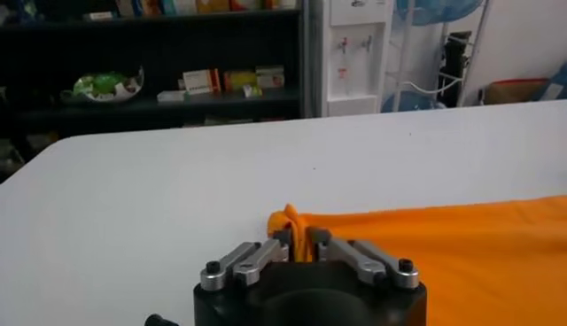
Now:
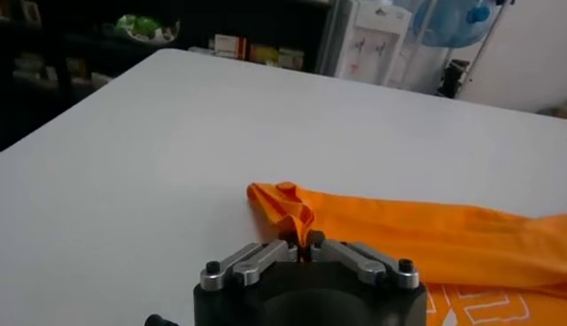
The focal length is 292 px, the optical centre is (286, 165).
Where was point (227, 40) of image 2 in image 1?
[197, 76]
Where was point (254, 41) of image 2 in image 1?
[227, 68]
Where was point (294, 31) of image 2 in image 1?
[267, 47]
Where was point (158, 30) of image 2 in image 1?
[118, 85]
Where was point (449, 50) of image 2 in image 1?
[444, 24]
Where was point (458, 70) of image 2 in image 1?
[460, 44]
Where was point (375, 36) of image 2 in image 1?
[357, 31]
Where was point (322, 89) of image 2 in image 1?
[299, 149]
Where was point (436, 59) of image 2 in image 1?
[432, 37]
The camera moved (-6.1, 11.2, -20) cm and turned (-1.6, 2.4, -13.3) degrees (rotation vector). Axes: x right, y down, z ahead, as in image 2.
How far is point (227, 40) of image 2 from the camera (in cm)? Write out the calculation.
Match in image 1: (197, 76)
Lens distortion: small
Corrected for the turn = (197, 76) rotated by (1.6, -2.4, 13.3) degrees = (207, 46)
Parallax in x = 207 - 227 = -20 px
Pixels from centre = 207 - 286 = -79 px
Depth = (focal length × move right - pixels from centre × move ahead) / parallax = (292 × (-6.1) - (-79) × (-20)) / (-20) = (-1781.2 - 1580) / (-20) = -3361.2 / (-20) = 168.1 cm
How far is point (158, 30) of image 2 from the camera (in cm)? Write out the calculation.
Match in image 1: (118, 85)
Lens distortion: small
Corrected for the turn = (118, 85) rotated by (1.6, -2.4, 13.3) degrees = (125, 35)
Parallax in x = 125 - 158 = -33 px
Pixels from centre = 125 - 286 = -161 px
Depth = (focal length × move right - pixels from centre × move ahead) / parallax = (292 × (-6.1) - (-161) × (-20)) / (-33) = (-1781.2 - 3220) / (-33) = -5001.2 / (-33) = 151.6 cm
